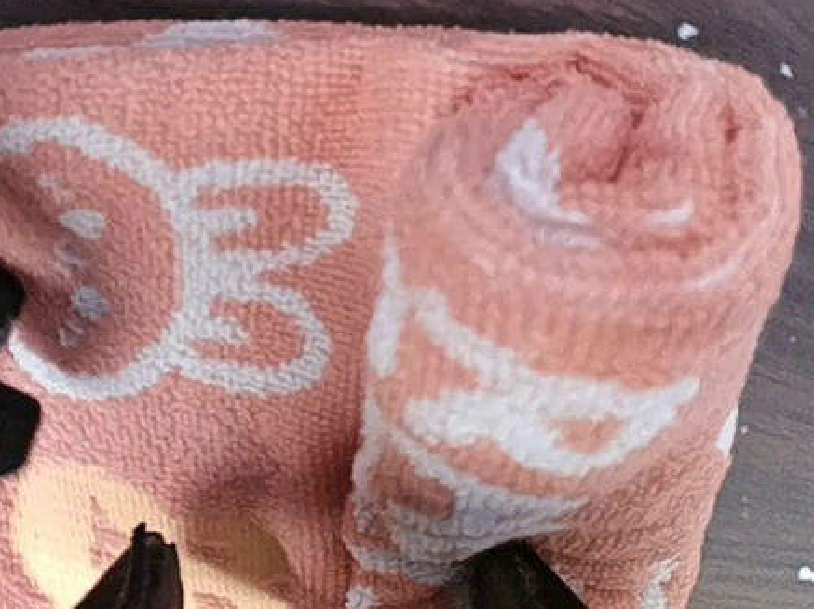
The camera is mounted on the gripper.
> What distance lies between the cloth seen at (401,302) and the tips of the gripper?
roughly 5 centimeters
